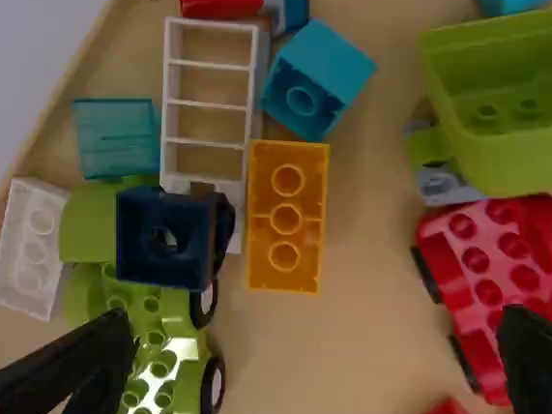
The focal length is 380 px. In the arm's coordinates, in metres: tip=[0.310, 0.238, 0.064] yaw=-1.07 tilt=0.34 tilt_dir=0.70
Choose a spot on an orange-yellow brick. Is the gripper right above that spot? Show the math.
Orange-yellow brick: at (286, 263)
Where the gripper would land: (326, 253)
Error right in the picture ≈ -0.017 m
Error up in the picture ≈ -0.006 m
Picture right, in the arm's axes = (cos(yaw), sin(yaw)) = (cos(-1.07), sin(-1.07)) = (0.480, -0.877)
Picture up, in the arm's axes = (-sin(yaw), cos(yaw)) = (0.877, 0.480)
Move = error right × picture right + error up × picture up = -0.017 × (0.480, -0.877) + (-0.006) × (0.877, 0.480) = (-0.013, 0.012) m
New position = tip + move = (0.310, 0.238) + (-0.013, 0.012) = (0.297, 0.250) m
Distance to move = √((-0.013)² + 0.012²) = 0.018 m
Lined up (within 0.02 m)? 0.018 < 0.02, so yes
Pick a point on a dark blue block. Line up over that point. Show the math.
Dark blue block: at (161, 269)
Where the gripper would land: (326, 253)
Error right in the picture ≈ -0.060 m
Error up in the picture ≈ 0.000 m
Picture right, in the arm's axes = (cos(yaw), sin(yaw)) = (cos(-1.07), sin(-1.07)) = (0.480, -0.877)
Picture up, in the arm's axes = (-sin(yaw), cos(yaw)) = (0.877, 0.480)
Move = error right × picture right + error up × picture up = -0.060 × (0.480, -0.877) + 0.000 × (0.877, 0.480) = (-0.029, 0.053) m
New position = tip + move = (0.310, 0.238) + (-0.029, 0.053) = (0.281, 0.291) m
Distance to move = √((-0.029)² + 0.053²) = 0.060 m
Lined up to begin with (within 0.02 m)? 0.060 ≥ 0.02, so no
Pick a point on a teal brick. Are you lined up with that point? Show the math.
Teal brick: at (330, 61)
Where the gripper would land: (326, 253)
Error right in the picture ≈ 0.002 m
Error up in the picture ≈ 0.076 m
Picture right, in the arm's axes = (cos(yaw), sin(yaw)) = (cos(-1.07), sin(-1.07)) = (0.480, -0.877)
Picture up, in the arm's axes = (-sin(yaw), cos(yaw)) = (0.877, 0.480)
Move = error right × picture right + error up × picture up = 0.002 × (0.480, -0.877) + 0.076 × (0.877, 0.480) = (0.068, 0.035) m
New position = tip + move = (0.310, 0.238) + (0.068, 0.035) = (0.378, 0.273) m
Distance to move = √(0.068² + 0.035²) = 0.076 m
Lined up (within 0.02 m)? 0.076 ≥ 0.02, so no
